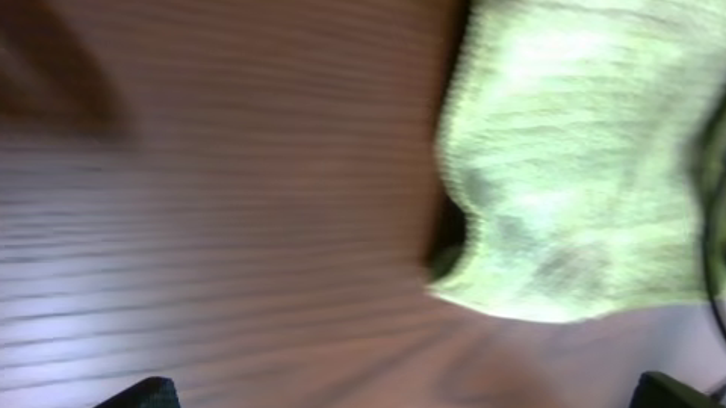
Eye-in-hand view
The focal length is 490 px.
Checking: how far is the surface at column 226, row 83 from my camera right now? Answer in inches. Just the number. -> 5
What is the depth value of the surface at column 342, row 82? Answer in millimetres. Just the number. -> 155
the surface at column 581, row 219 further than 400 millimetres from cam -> No
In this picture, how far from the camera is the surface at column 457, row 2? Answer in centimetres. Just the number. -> 17
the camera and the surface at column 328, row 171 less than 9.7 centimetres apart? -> No
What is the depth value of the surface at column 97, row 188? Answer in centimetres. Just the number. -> 13
